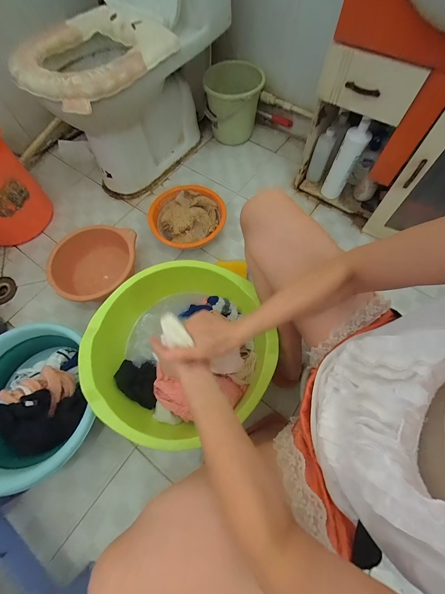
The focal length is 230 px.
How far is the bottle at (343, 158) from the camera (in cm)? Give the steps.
Endpoints: (368, 118), (324, 197)
Actual span ~ 31.0 cm
Apparent span = sqrt((368 - 324)**2 + (197 - 118)**2) = 90 px
Depth = focal length * actual span / apparent span = 230 * 31.0 / 90 = 79.2 cm
